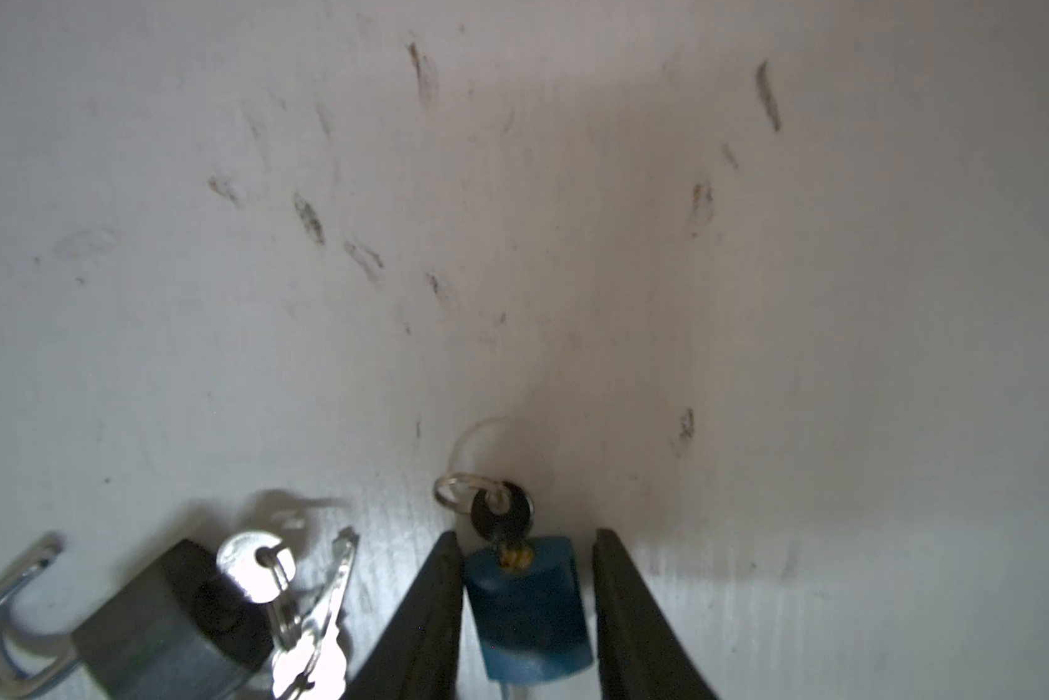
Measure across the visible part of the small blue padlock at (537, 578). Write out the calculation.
Physical size ≈ 2.3 cm
Endpoints: (468, 594), (576, 570)
Size in pixels = √((576 - 468)² + (594 - 570)²) = 111 px
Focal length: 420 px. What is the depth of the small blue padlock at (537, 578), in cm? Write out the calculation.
Distance from the camera = focal length × physical size / size in pixels = 420 × 2.3 / 111 = 8.7 cm
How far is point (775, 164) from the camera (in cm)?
8.7
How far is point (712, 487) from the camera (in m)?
0.096
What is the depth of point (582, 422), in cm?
9.4
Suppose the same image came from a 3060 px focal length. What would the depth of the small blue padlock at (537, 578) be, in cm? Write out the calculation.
Distance from the camera = focal length × physical size / size in pixels = 3060 × 2.3 / 111 = 63.4 cm
